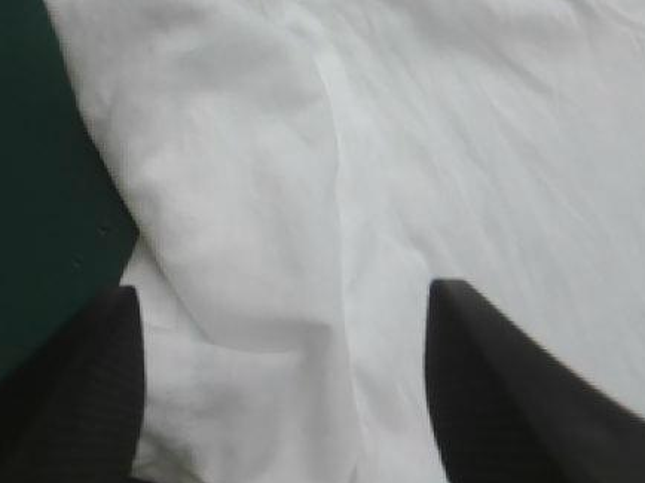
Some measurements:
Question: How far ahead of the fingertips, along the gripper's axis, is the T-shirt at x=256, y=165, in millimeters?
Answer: 113

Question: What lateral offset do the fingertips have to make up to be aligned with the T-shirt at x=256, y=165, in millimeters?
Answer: left 8

